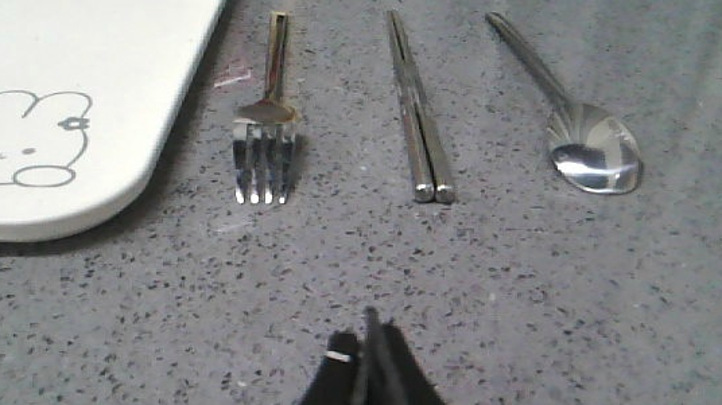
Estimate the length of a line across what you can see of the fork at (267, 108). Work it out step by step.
Real span ≈ 2.0 cm
Endpoints: (240, 108), (292, 108)
Span in pixels = 292 - 240 = 52 px
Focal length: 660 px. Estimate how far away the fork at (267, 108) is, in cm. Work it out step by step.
Depth = focal length × real span / span in pixels = 660 × 2.0 / 52 = 25.4 cm
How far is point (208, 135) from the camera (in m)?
0.267
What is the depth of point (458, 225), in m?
0.228
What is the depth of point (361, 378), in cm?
9.4
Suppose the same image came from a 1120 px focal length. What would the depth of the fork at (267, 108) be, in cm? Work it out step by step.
Depth = focal length × real span / span in pixels = 1120 × 2.0 / 52 = 43.1 cm
